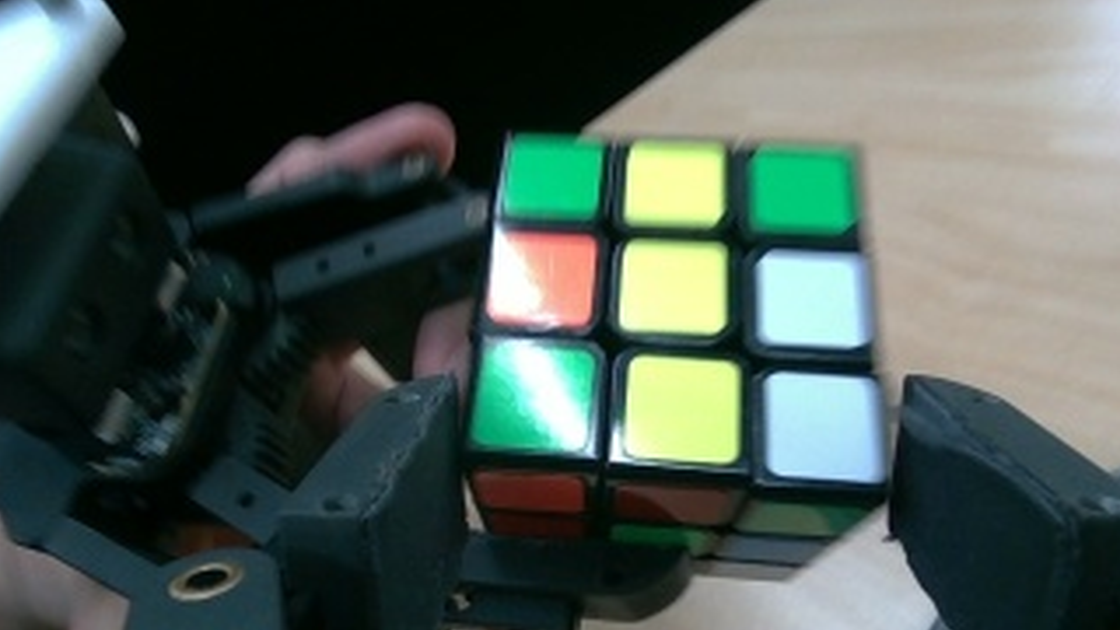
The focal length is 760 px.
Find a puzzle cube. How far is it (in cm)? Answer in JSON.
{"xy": [673, 425], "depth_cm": 10.0}
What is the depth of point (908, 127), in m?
0.374
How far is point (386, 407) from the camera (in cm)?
8.8
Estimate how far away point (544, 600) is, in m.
0.129
